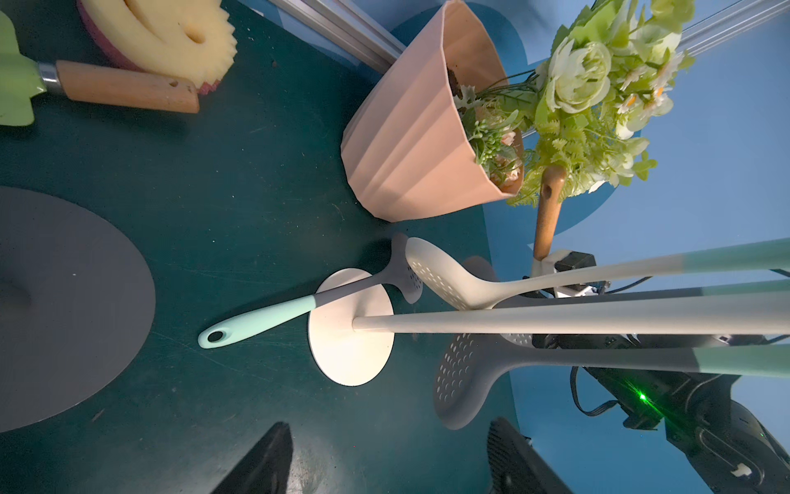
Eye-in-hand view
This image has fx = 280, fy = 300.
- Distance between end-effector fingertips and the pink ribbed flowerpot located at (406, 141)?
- Approx. 253 mm
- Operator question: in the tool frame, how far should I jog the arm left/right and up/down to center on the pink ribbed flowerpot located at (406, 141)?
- Right by 17 mm, up by 69 mm
